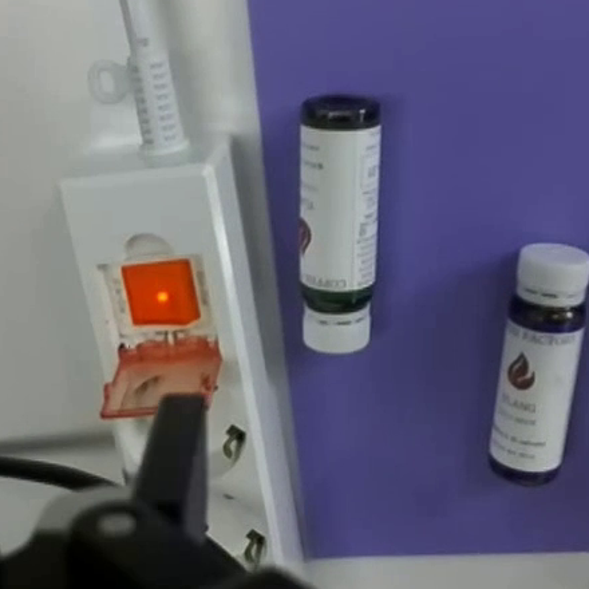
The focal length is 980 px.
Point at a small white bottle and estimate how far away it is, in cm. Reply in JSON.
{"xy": [545, 312], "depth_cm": 30.3}
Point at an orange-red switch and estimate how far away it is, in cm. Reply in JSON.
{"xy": [158, 281], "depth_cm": 29.6}
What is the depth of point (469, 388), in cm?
34.0
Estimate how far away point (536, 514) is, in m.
0.36
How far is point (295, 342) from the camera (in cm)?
33.9
